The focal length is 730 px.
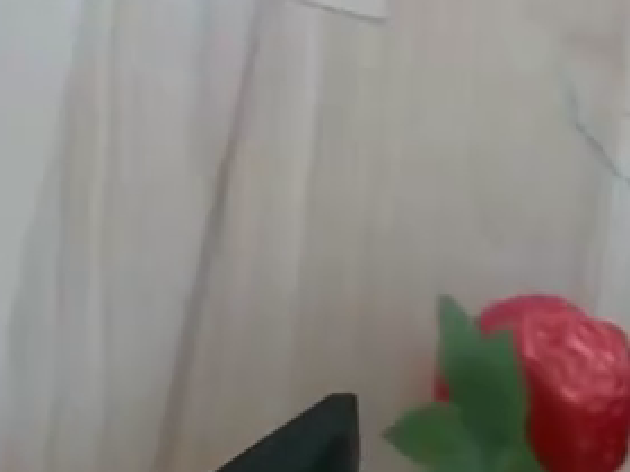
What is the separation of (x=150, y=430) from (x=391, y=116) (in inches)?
2.60

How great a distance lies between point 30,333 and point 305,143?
5.2cm

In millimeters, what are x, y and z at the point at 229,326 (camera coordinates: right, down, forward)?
(-13, 15, 121)

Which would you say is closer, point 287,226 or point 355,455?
point 355,455

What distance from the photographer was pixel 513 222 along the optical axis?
0.129 m

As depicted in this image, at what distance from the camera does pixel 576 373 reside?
0.102 metres

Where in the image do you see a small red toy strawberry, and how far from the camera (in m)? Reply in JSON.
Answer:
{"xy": [552, 398], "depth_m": 0.103}

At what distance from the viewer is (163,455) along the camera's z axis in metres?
0.117

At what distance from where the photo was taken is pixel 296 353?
0.121m

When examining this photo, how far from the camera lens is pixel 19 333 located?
0.119 m

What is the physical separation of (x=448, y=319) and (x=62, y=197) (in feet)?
0.211

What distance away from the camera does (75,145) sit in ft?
0.412

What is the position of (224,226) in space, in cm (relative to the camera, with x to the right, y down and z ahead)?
(-1.4, -0.1, 12.5)

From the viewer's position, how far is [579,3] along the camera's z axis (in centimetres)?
13.9

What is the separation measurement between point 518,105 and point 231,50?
0.169ft

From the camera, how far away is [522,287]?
12.7 cm

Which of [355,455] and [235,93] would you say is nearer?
[355,455]
